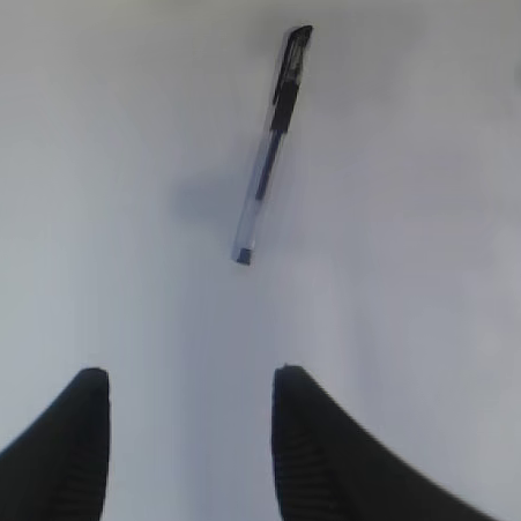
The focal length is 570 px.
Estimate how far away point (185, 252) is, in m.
0.329
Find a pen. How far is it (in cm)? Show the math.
Position in the image: (290, 74)
Endpoints: (240, 263), (303, 27)
Size in the image = √((303 − 240)² + (263 − 27)²) = 244 px
Actual size ≈ 14.9 cm
Depth = focal length × actual size / size in the image = 570 × 14.9 / 244 = 34.8 cm
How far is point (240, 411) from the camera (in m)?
0.326
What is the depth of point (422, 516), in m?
0.068
